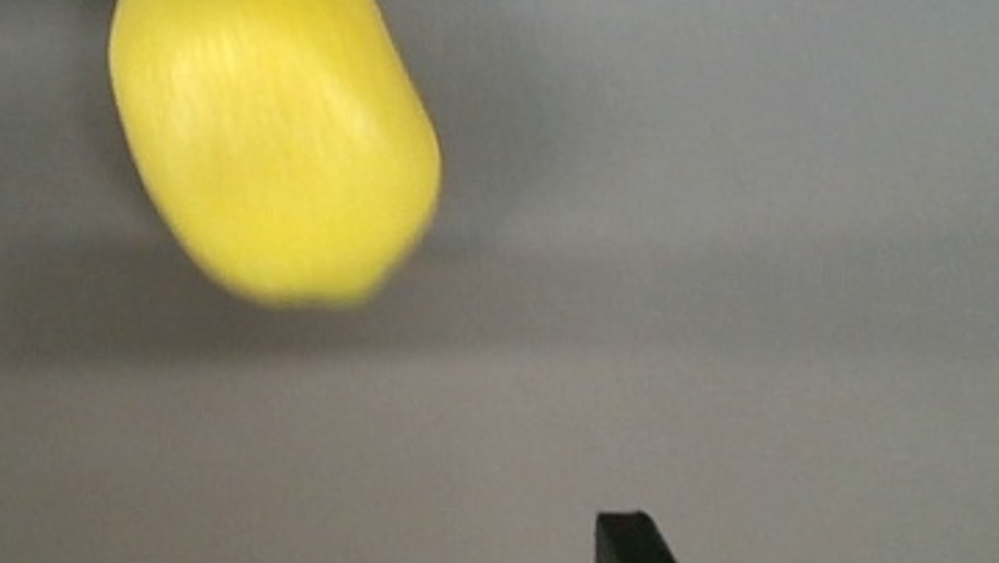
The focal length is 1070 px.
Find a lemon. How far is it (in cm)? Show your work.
Location: (277, 128)
Edges: (134, 157), (391, 41)
Size in pixels = √((391 - 134)² + (157 - 41)²) = 282 px
Actual size ≈ 6.0 cm
Depth = focal length · actual size / size in pixels = 1070 · 6.0 / 282 = 22.8 cm
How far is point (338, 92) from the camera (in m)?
0.216
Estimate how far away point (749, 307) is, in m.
0.277
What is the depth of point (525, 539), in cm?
29.4
